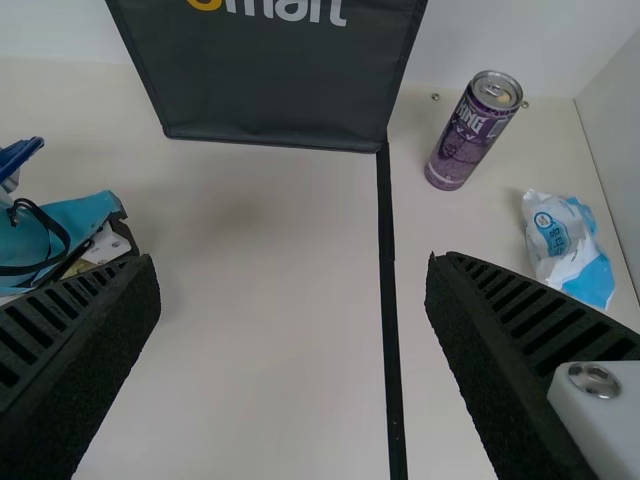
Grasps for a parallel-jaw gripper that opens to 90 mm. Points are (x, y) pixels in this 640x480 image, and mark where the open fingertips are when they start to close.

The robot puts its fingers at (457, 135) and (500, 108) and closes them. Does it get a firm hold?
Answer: No

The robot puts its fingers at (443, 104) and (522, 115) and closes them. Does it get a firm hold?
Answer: Yes

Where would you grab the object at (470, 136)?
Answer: [[451, 94], [516, 128]]

